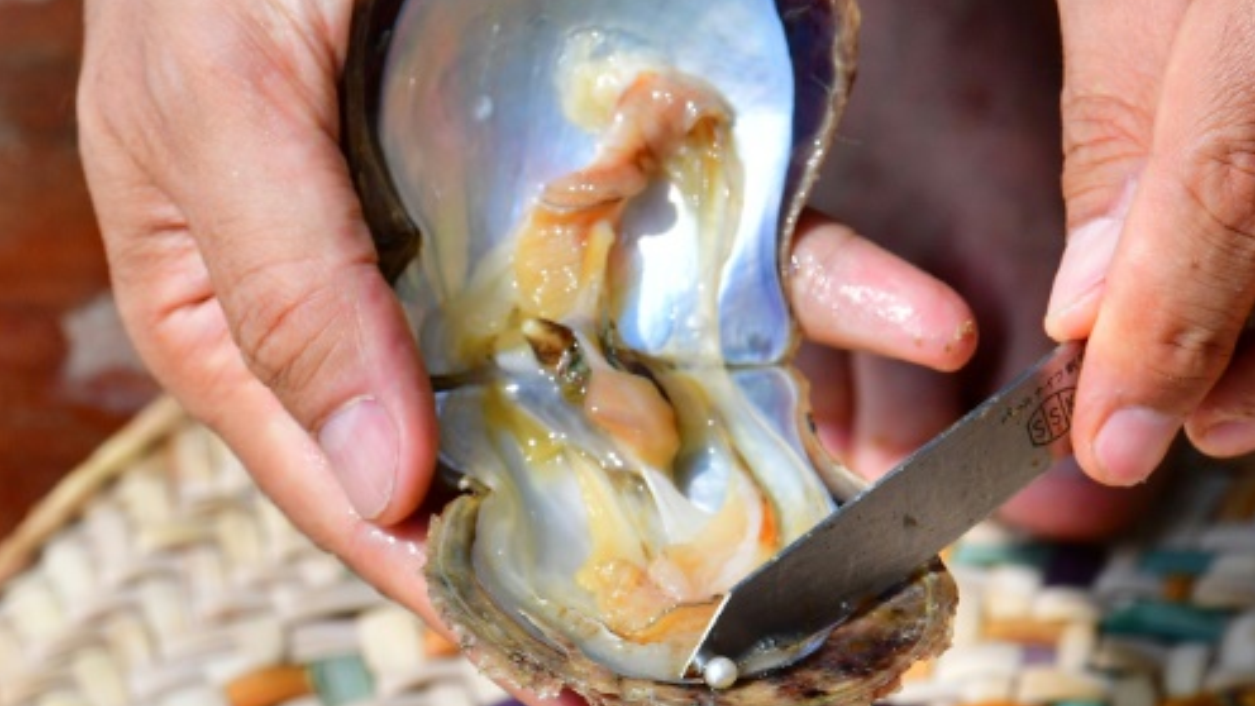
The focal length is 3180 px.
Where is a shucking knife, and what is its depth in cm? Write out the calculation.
Pixel: (896, 525)
Endpoints: (684, 676), (1079, 373)
Size in pixels = √((1079 − 684)² + (676 − 373)²) = 498 px
True size ≈ 6.7 cm
Depth = focal length × true size ÷ size in pixels = 3180 × 6.7 ÷ 498 = 42.8 cm
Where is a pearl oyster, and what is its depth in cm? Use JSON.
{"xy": [611, 259], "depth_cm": 48.7}
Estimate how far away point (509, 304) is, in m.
0.476
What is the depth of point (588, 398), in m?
0.468
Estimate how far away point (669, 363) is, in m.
0.486
